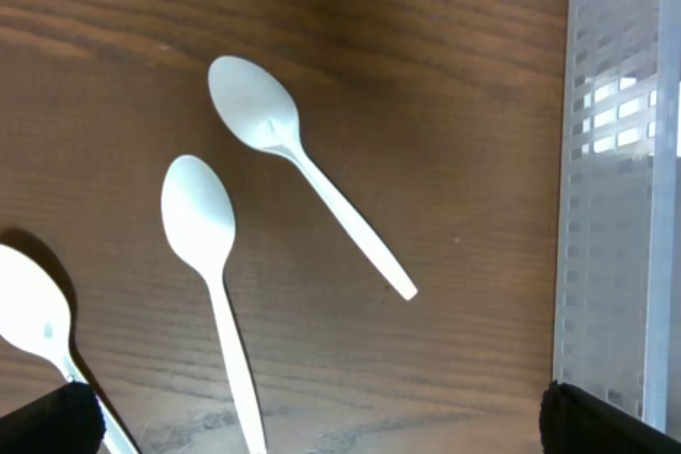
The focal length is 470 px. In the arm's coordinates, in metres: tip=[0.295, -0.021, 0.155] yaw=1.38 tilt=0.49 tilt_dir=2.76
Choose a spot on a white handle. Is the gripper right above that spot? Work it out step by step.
White handle: pixel (232, 348)
Spot straight below the gripper: (282, 312)
Offset right in the image ~ -0.027 m
Offset up in the image ~ -0.019 m
Image right, in the arm's axes = (cos(yaw), sin(yaw)) = (cos(1.38), sin(1.38)) = (0.190, 0.982)
Image up, in the arm's axes = (-sin(yaw), cos(yaw)) = (-0.982, 0.190)
Move = offset right * image right + offset up * image up = -0.027 * (0.190, 0.982) + (-0.019) * (-0.982, 0.190) = (0.014, -0.030) m
New position = tip + move = (0.295, -0.021) + (0.014, -0.030) = (0.309, -0.051) m
Length of the move = sqrt(0.014**2 + (-0.030)**2) = 0.033 m
Lined up (within 0.02 m)? 0.033 >= 0.02, so no
